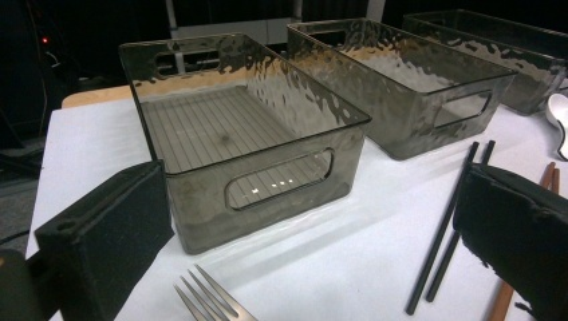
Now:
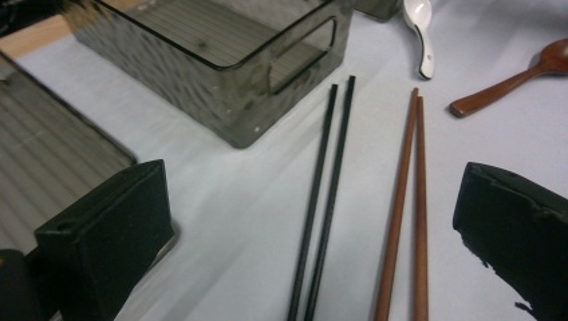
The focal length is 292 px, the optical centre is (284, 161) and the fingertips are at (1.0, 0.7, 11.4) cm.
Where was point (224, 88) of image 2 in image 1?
[410, 107]
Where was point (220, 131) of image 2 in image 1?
[387, 144]
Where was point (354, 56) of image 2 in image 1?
[494, 131]
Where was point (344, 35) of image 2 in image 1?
[493, 109]
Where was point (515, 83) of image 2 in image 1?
out of view
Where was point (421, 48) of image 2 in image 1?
[561, 138]
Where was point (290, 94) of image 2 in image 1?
[441, 135]
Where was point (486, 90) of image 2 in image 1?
out of view
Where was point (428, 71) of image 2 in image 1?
[567, 153]
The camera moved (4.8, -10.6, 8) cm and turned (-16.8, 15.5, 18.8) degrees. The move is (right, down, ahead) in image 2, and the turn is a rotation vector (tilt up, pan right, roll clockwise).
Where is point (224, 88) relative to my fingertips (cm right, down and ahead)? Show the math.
In image 1: (410, 107)
Lens distortion: small
With the camera's turn undone = (410, 107) rotated by (16.8, -15.5, -18.8) degrees = (295, -9)
Parallax in y = -9 - 88 = -97 px
Pixels from centre = -9 - 161 = -170 px
Depth = (focal length * move down - pixels from centre * move ahead) / parallax = (292 * (-10.6) - (-170) * 8) / (-97) = (-3095.2 - (-1360)) / (-97) = -1735.2 / (-97) = 17.9 cm
Right of the camera = (x - centre x) * depth / focal length = (224 - 284) * 17.9 / 292 = -3.7 cm
Down from the camera = (y - centre y) * depth / focal length = (88 - 161) * 17.9 / 292 = -4.5 cm
Offset = (right, down, depth) - fingertips = (-3.7, -4.5, 17.9) - (1.0, 0.7, 11.4) = (-4.7, -5.2, 6.5) cm
Between the fingers? no
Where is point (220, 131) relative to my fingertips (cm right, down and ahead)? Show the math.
In image 1: (387, 144)
Lens distortion: small
With the camera's turn undone = (387, 144) rotated by (16.8, -15.5, -18.8) degrees = (284, 37)
Parallax in y = 37 - 131 = -94 px
Pixels from centre = 37 - 161 = -124 px
Depth = (focal length * move down - pixels from centre * move ahead) / parallax = (292 * (-10.6) - (-124) * 8) / (-94) = (-3095.2 - (-992)) / (-94) = -2103.2 / (-94) = 22.4 cm
Right of the camera = (x - centre x) * depth / focal length = (220 - 284) * 22.4 / 292 = -4.9 cm
Down from the camera = (y - centre y) * depth / focal length = (131 - 161) * 22.4 / 292 = -2.3 cm
Offset = (right, down, depth) - fingertips = (-4.9, -2.3, 22.4) - (1.0, 0.7, 11.4) = (-5.9, -3.0, 11.0) cm
Between the fingers? no
